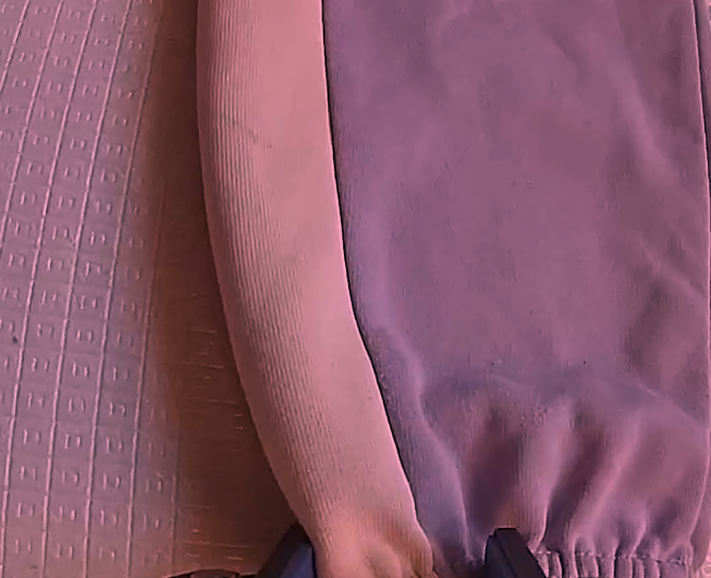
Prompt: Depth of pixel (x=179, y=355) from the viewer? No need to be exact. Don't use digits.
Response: one hundred seventy-three millimetres

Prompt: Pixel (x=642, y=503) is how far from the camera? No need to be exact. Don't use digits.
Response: one hundred eighty-four millimetres

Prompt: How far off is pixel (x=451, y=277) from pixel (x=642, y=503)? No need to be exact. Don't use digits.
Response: seventy-two millimetres

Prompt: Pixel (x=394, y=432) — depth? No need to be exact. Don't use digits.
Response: one hundred sixty-seven millimetres

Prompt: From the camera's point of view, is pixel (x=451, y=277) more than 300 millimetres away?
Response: no

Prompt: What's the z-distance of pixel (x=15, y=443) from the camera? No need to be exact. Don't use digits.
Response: one hundred fifty-seven millimetres

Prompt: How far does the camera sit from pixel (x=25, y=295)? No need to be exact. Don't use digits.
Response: one hundred sixty-seven millimetres

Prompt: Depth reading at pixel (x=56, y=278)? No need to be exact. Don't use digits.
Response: one hundred seventy millimetres

